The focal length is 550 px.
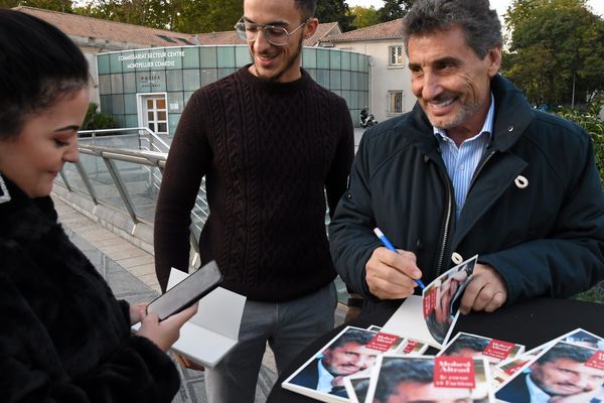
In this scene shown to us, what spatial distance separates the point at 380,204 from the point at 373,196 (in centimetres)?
4

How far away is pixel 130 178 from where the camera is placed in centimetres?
673

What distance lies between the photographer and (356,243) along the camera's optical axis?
1.94m

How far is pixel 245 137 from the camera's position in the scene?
7.06 ft

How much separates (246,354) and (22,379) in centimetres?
130

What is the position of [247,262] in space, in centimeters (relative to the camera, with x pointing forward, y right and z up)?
(219, -22, -24)

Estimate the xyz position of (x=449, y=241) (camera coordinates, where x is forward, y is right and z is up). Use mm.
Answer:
(1875, 506, -136)

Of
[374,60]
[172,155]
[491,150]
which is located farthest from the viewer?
[374,60]

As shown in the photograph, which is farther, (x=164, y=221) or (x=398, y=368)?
(x=164, y=221)

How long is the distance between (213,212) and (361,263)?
2.43 feet

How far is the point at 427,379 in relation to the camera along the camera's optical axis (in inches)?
48.2

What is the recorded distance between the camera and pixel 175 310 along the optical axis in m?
1.55

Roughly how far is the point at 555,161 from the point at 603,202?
0.72ft

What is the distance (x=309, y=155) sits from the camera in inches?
88.0

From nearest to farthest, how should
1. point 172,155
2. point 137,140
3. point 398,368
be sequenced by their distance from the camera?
point 398,368 → point 172,155 → point 137,140

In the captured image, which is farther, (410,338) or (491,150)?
(491,150)

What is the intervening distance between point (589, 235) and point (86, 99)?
63.4 inches

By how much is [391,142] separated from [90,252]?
5.52m

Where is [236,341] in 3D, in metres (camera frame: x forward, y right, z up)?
(1.79, -0.22, -0.46)

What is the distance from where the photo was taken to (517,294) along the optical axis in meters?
1.70

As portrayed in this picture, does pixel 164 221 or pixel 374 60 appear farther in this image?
pixel 374 60

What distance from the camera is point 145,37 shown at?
1670 inches

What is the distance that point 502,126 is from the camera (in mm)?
1865
